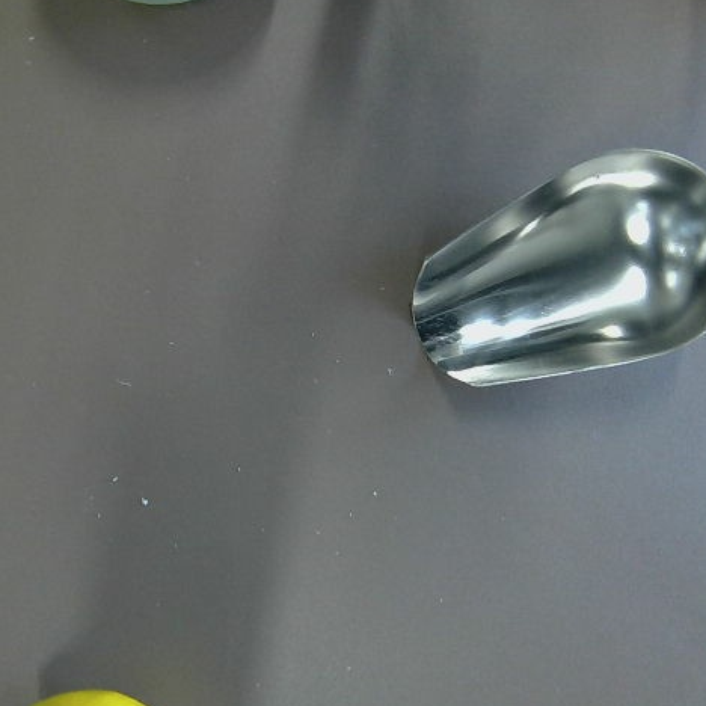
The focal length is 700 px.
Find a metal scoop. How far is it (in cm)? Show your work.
Location: (584, 269)
Edges: (575, 167), (613, 365)
Size in pixels = sqrt((613 - 575)^2 + (365 - 167)^2) = 202 px
Actual size: about 9.5 cm
Depth = focal length * actual size / size in pixels = 700 * 9.5 / 202 = 32.9 cm
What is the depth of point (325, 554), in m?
0.351
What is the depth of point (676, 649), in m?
0.337
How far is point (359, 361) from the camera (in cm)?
35.9
